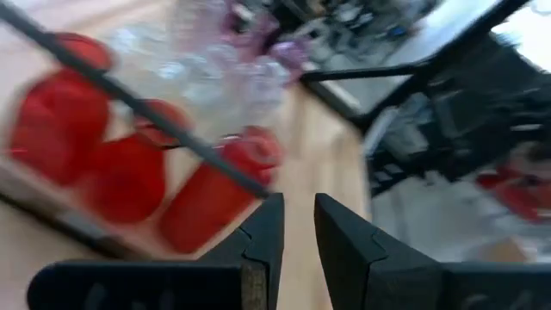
1. For the next grasp on the red vase near x=123, y=185, shift left or shift right? Answer in a sentence.
Relative to the end effector, the red vase near x=123, y=185 falls on the left.
2. Tool tip moves 20 cm along its heading. Still short of the red vase near x=123, y=185 afterwards? True or false?
False
